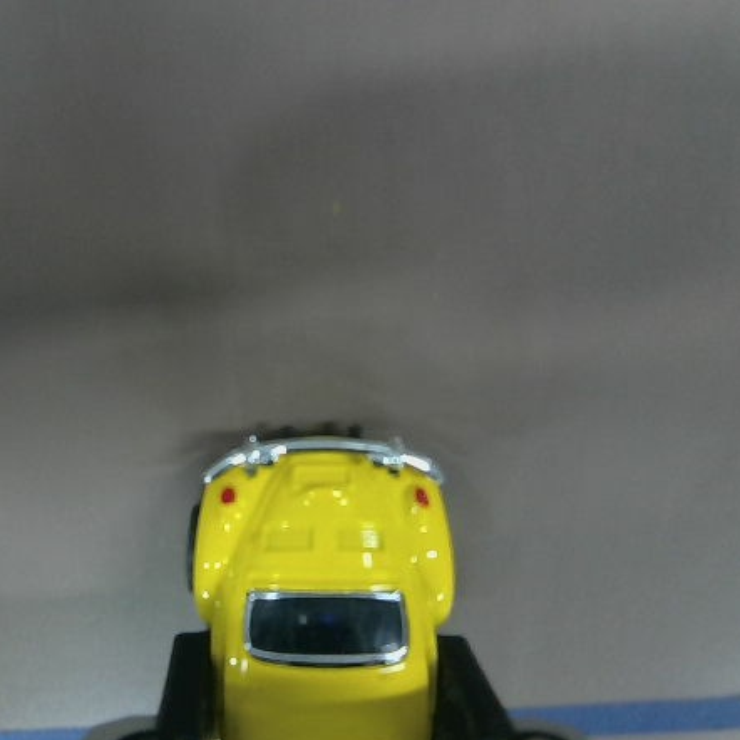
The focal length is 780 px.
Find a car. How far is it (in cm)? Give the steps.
Position in the image: (322, 551)
Edge pixels: (203, 618), (446, 618)
Apparent size = 446 − 203 = 243 px
Physical size ≈ 4.1 cm
Depth = focal length × physical size / apparent size = 780 × 4.1 / 243 = 13.2 cm
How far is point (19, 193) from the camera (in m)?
0.129
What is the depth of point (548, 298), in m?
0.132
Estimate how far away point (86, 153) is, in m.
0.126
